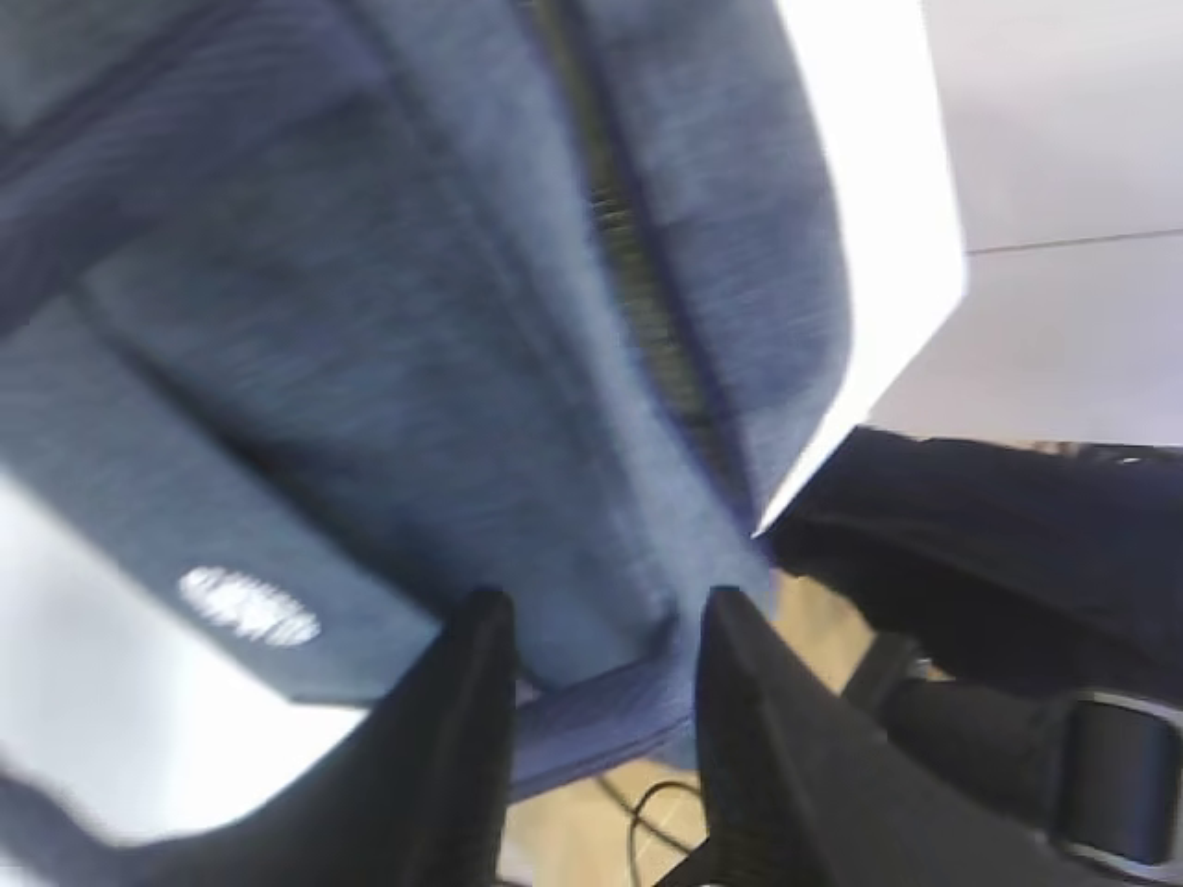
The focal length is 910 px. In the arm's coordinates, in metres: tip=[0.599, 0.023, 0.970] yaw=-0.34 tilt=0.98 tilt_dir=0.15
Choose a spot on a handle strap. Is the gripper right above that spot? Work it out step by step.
Handle strap: pixel (592, 712)
Where the gripper would land: (8, 557)
Offset right in the image ≈ 0.008 m
Offset up in the image ≈ -0.008 m
Image right, in the arm's axes = (cos(yaw), sin(yaw)) = (cos(-0.34), sin(-0.34)) = (0.943, -0.333)
Image up, in the arm's axes = (-sin(yaw), cos(yaw)) = (0.333, 0.943)
Move = offset right × image right + offset up × image up = 0.008 × (0.943, -0.333) + (-0.008) × (0.333, 0.943) = (0.005, -0.010) m
Goal = tip + move = (0.599, 0.023) + (0.005, -0.010) = (0.604, 0.013) m
Distance to move = √(0.005² + (-0.010)²) = 0.011 m
Lined up (within 0.02 m)? 0.011 < 0.02, so yes
